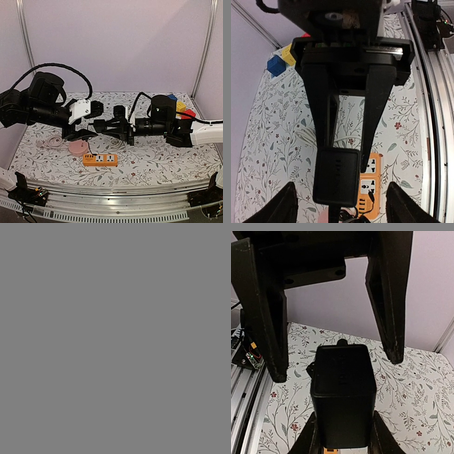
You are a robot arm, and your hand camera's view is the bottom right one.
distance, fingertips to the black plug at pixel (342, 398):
4 centimetres.
